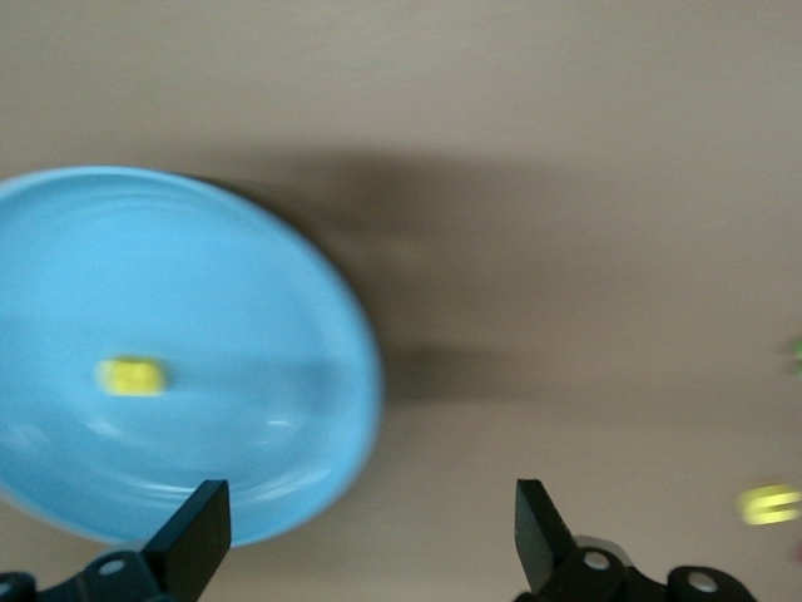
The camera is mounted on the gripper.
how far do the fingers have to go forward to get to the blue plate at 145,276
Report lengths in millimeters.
Around 56 mm
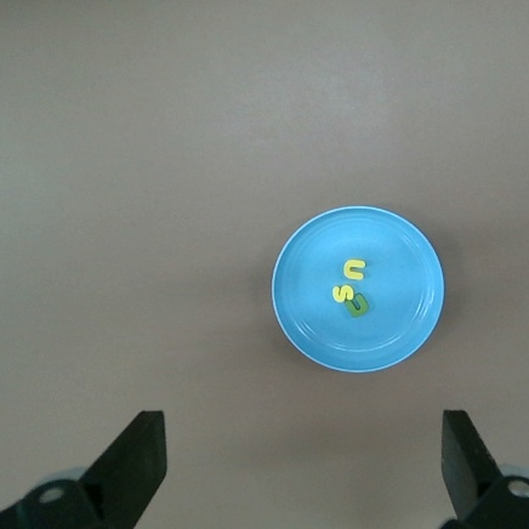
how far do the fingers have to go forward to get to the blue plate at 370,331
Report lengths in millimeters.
Around 394 mm
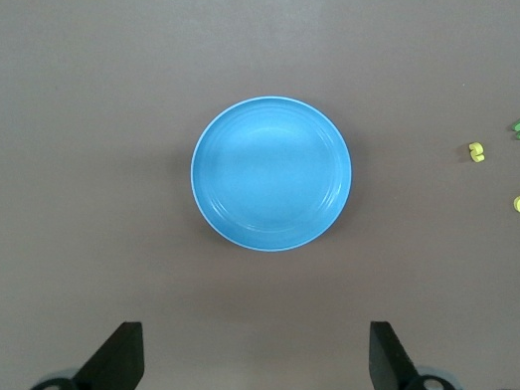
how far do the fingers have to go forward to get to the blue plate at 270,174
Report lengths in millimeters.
Around 331 mm
